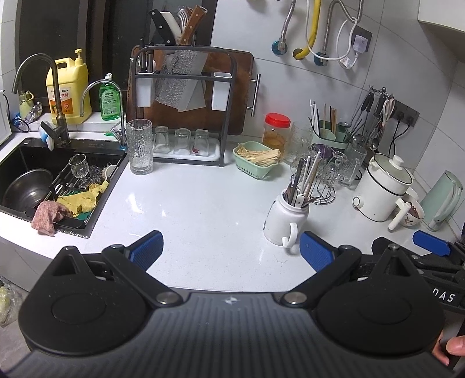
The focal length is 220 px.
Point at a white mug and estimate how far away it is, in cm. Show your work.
Pixel: (284, 221)
Edges: (268, 211), (302, 226)
Size in pixels = sqrt((302 - 268)^2 + (226 - 211)^2) = 37 px
Actual size: about 8.4 cm
Depth = focal length * actual size / size in pixels = 220 * 8.4 / 37 = 49.9 cm
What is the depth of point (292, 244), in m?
0.461
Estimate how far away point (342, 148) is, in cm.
75.0
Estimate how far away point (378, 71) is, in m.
0.650
